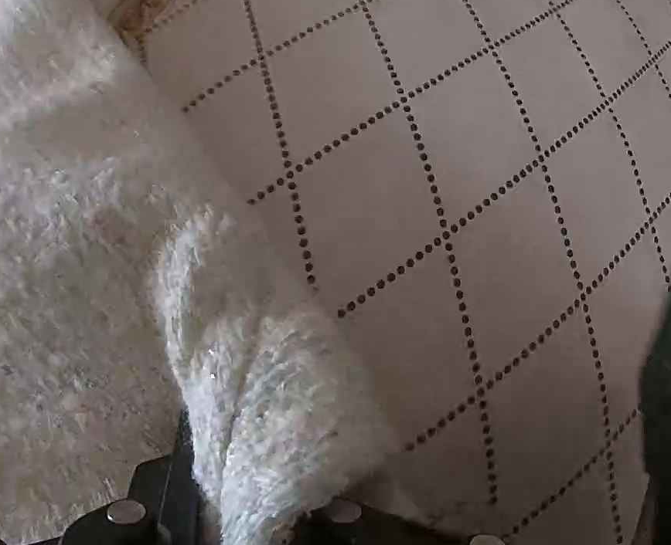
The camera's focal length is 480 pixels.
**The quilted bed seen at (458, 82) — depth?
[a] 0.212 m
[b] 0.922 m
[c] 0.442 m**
[a] 0.212 m

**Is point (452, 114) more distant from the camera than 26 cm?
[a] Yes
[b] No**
[b] No

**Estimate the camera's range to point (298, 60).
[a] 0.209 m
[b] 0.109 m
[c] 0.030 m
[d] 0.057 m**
[a] 0.209 m

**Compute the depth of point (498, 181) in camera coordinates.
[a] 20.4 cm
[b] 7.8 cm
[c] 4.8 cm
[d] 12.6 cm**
[a] 20.4 cm

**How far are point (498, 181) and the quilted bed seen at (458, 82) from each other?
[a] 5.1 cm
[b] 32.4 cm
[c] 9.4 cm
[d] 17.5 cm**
[a] 5.1 cm

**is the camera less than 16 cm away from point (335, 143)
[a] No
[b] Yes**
[a] No

